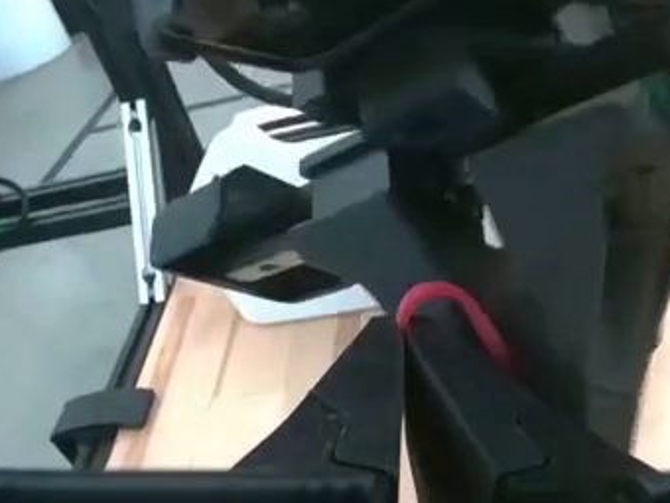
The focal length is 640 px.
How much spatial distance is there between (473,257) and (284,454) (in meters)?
0.08

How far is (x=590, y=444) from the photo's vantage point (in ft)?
0.21

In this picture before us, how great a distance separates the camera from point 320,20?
0.11 m

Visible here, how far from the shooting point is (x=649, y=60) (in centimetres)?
10.6

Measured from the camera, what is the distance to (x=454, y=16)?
11.4 centimetres

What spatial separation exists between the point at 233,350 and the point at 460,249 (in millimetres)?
292

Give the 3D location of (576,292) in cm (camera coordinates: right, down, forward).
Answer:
(4.1, 0.7, 10.8)

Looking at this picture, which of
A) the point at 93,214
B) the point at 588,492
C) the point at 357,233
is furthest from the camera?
the point at 93,214

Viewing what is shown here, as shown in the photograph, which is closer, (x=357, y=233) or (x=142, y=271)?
(x=357, y=233)

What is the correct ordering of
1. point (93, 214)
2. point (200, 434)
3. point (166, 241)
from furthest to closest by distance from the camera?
point (93, 214) > point (200, 434) > point (166, 241)

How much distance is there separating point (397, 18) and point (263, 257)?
73mm

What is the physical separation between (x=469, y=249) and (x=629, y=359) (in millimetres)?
36

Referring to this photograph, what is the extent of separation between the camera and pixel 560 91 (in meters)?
0.12

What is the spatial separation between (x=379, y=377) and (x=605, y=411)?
0.170ft

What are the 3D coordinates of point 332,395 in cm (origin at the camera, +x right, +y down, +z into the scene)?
(0.0, 1.7, 7.5)

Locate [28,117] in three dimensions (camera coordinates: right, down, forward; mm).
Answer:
(-1626, -712, 3366)

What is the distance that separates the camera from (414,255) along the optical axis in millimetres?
123

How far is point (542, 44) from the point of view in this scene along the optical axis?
112 millimetres

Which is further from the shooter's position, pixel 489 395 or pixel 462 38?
pixel 462 38

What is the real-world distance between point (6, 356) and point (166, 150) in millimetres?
1570

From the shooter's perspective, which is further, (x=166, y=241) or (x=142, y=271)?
(x=142, y=271)

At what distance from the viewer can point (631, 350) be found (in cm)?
11.5

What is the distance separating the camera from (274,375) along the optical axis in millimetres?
374
